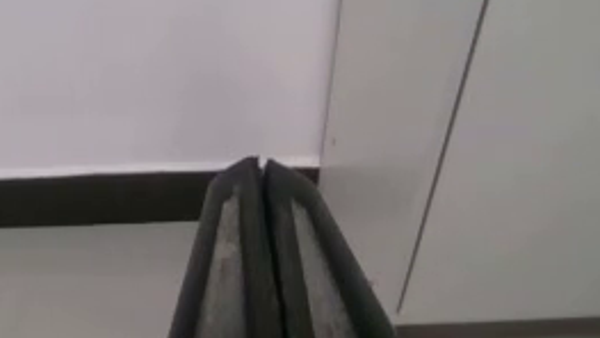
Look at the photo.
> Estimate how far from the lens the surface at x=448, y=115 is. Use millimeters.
The surface at x=448, y=115 sits about 403 mm away.
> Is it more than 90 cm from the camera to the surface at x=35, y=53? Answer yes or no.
No
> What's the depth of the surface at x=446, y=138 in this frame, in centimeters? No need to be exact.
Somewhere near 41 cm.
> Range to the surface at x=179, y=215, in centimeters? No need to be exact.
Depth: 71 cm.
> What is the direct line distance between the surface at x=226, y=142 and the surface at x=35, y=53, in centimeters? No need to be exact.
19 cm or so.
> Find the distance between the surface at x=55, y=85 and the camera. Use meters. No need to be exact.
Depth: 0.61 m.
